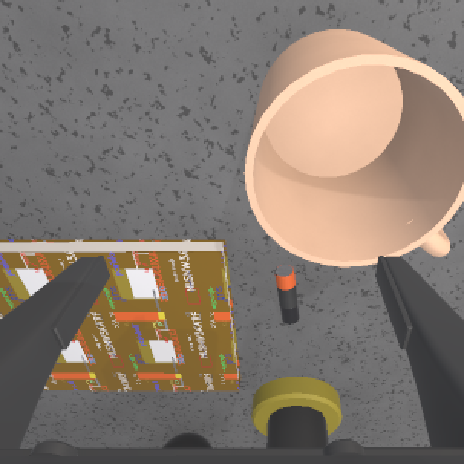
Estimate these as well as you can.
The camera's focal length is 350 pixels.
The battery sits 173 millimeters from the gripper's fingertips.
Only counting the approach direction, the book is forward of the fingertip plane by 120 millimeters.
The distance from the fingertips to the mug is 141 millimeters.
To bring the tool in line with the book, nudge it left.
